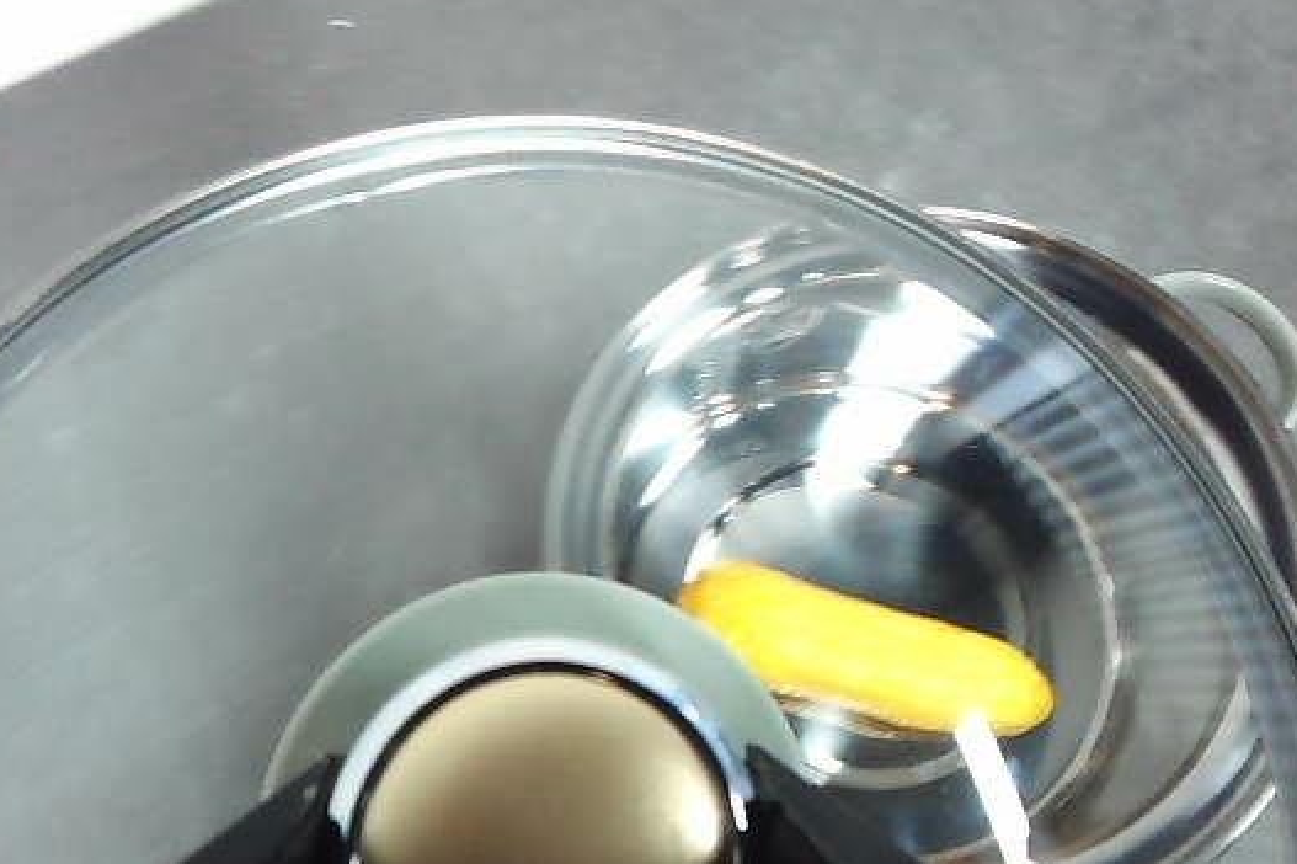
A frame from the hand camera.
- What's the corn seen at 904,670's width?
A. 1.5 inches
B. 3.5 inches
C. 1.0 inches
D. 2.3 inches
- A.
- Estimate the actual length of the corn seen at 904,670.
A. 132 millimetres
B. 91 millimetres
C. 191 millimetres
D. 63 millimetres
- A.
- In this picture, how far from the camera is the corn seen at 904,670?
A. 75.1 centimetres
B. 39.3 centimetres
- B.
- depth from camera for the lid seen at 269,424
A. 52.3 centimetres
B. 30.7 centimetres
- A.
